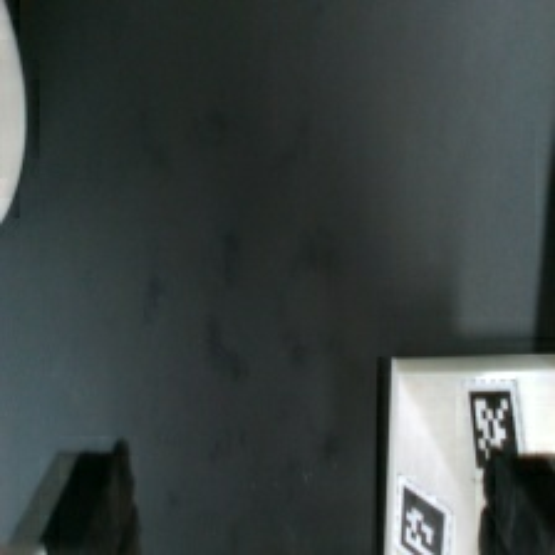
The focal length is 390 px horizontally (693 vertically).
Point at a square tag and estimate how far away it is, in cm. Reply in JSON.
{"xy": [422, 524], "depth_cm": 19.3}
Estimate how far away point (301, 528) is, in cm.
21.1
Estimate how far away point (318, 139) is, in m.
0.176
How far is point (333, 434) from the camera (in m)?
0.202
